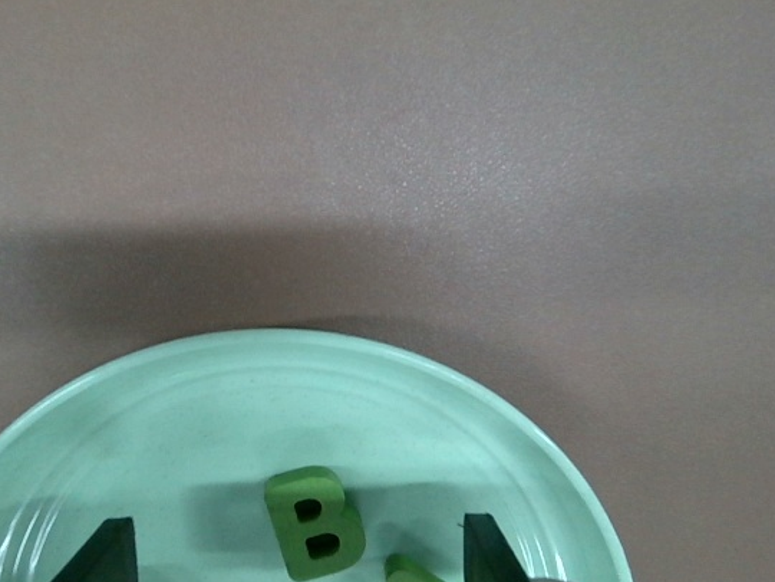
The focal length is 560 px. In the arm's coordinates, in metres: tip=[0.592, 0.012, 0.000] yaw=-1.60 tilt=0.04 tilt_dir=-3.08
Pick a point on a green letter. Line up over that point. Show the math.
Green letter: pixel (319, 529)
Going straight down, the gripper lands at: (299, 525)
Error right in the image ≈ 0.006 m
Error up in the image ≈ 0.002 m
Image right, in the arm's axes = (cos(yaw), sin(yaw)) = (cos(-1.60), sin(-1.60)) = (-0.029, -1.000)
Image up, in the arm's axes = (-sin(yaw), cos(yaw)) = (1.000, -0.029)
Move = error right × image right + error up × image up = 0.006 × (-0.029, -1.000) + 0.002 × (1.000, -0.029) = (0.002, -0.006) m
New position = tip + move = (0.592, 0.012) + (0.002, -0.006) = (0.594, 0.006) m
Distance to move = √(0.002² + (-0.006)²) = 0.006 m
Lined up before moving (within 0.02 m)? 0.006 < 0.02, so yes
